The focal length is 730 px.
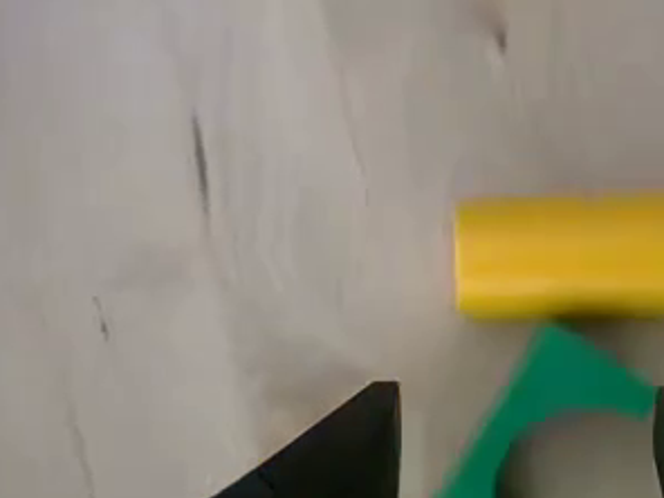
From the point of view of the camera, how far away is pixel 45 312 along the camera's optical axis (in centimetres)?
21.4

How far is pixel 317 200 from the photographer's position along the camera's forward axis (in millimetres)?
202

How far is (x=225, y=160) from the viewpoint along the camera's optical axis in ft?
0.683

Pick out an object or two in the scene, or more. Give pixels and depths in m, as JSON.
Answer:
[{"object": "yellow cylinder", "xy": [588, 256], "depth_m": 0.157}, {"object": "green arch block", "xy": [505, 422], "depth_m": 0.162}]

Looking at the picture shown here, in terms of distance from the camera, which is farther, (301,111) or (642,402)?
(301,111)

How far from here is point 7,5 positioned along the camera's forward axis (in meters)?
0.227

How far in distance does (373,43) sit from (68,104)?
0.088 meters

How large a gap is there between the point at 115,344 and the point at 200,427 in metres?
0.033

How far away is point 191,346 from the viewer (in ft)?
0.672

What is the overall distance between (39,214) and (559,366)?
149mm

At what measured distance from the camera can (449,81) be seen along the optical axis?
19.8cm

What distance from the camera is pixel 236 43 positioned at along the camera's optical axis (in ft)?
0.693

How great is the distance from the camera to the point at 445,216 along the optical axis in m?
0.194

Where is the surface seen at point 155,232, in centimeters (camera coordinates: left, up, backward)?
(4.7, 0.4, -21.0)

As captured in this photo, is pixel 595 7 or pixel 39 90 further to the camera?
pixel 39 90

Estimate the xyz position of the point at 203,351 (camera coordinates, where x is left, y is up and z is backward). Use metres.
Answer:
(0.034, -0.028, -0.204)

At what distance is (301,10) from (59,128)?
76 mm
